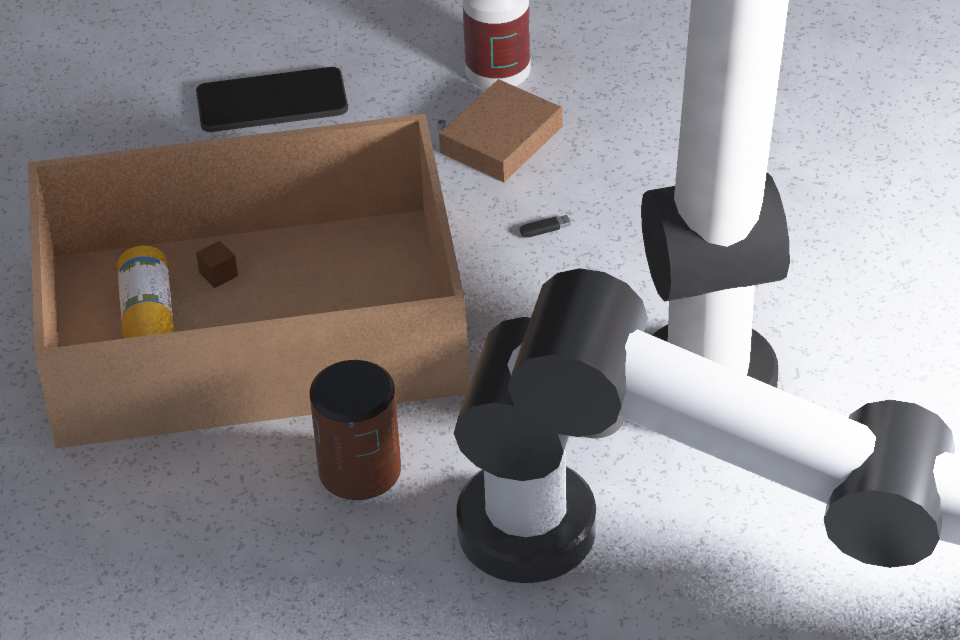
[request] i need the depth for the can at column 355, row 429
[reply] 2.15 m.
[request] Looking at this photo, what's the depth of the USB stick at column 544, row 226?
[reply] 2.45 m.
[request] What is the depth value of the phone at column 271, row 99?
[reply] 2.60 m.
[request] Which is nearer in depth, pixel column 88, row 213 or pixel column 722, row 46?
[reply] Pixel column 722, row 46.
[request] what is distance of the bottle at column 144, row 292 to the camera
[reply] 2.34 m.
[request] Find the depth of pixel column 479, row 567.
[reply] 2.16 m.
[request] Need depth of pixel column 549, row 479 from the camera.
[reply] 2.10 m.
